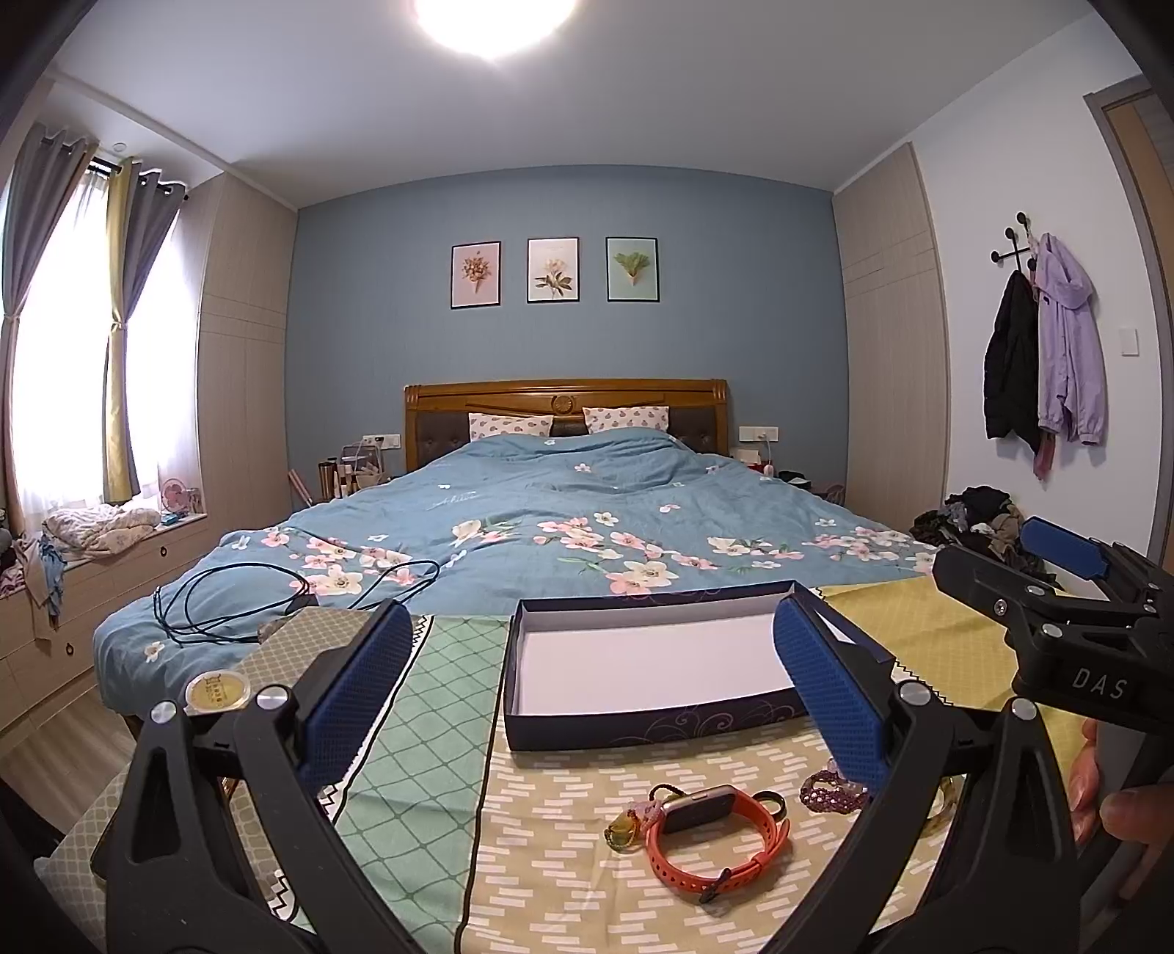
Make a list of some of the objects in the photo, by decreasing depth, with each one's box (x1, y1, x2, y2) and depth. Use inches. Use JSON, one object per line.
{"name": "framed flower picture", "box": [606, 237, 660, 302], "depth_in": 94.9}
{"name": "framed flower picture", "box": [527, 238, 580, 302], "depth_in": 94.7}
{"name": "framed flower picture", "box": [451, 241, 501, 309], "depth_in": 94.3}
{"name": "white patterned pillow", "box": [583, 406, 669, 434], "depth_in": 91.1}
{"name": "white patterned pillow", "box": [468, 413, 553, 441], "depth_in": 90.8}
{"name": "blue floral duvet", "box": [94, 428, 933, 716], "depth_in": 40.0}
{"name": "open dark box", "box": [504, 581, 893, 751], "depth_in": 14.0}
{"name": "orange fitness tracker", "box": [646, 785, 790, 904], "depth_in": 7.1}

